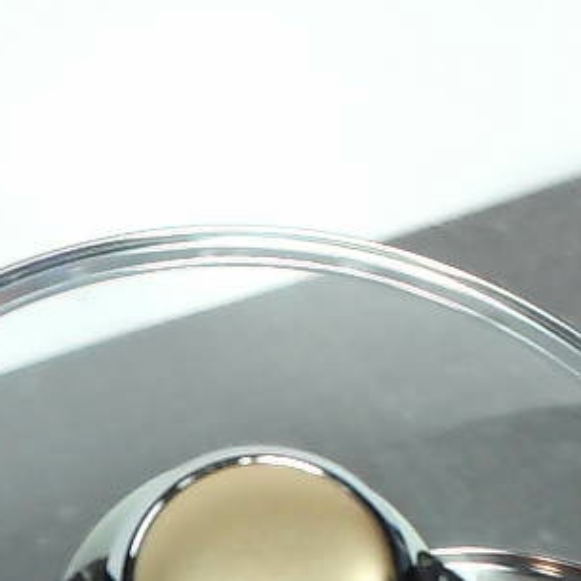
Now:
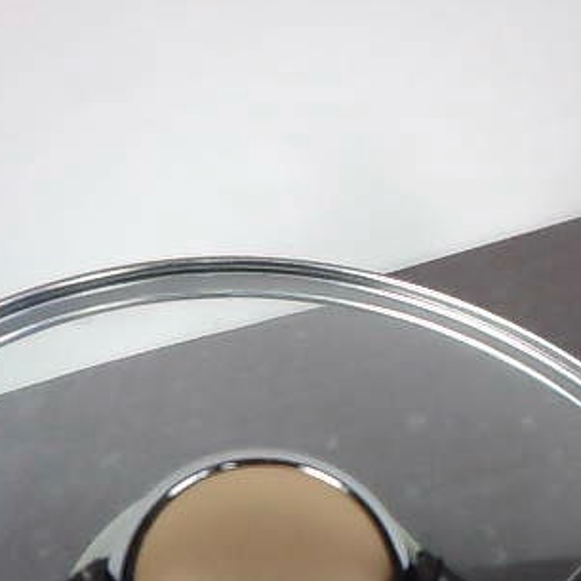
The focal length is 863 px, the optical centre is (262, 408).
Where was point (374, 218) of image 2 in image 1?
hidden
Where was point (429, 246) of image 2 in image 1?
[67, 327]
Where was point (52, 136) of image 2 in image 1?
out of view
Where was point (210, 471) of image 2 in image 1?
moved
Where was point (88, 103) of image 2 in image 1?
out of view
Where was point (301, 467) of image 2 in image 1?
moved
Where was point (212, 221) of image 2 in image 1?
out of view
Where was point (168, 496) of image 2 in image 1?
moved
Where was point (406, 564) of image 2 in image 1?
on the gripper
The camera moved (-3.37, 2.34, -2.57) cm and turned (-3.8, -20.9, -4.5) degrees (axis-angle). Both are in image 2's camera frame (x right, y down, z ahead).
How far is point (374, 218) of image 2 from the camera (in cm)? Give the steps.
Same point in image 1: hidden, so can't triangulate
Depth ≈ 75.1 cm
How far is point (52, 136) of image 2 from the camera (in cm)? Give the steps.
Same point in image 1: out of view, so can't triangulate
Depth ≈ 68.4 cm
